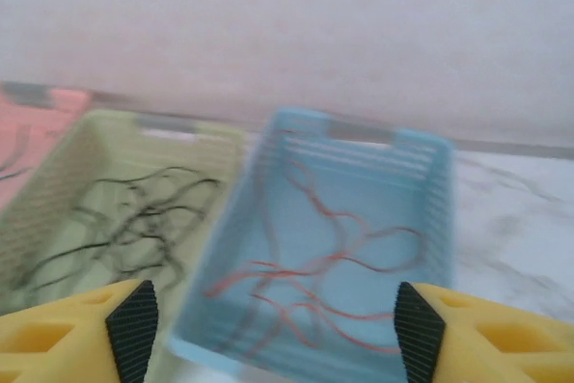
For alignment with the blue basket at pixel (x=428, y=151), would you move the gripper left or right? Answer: right
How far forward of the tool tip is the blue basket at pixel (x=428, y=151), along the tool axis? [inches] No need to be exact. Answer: 13
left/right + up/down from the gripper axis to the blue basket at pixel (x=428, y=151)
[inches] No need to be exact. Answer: 7 to the right and 5 down
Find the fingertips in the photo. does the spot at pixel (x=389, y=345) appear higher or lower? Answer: lower
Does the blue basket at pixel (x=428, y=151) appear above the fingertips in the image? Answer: yes
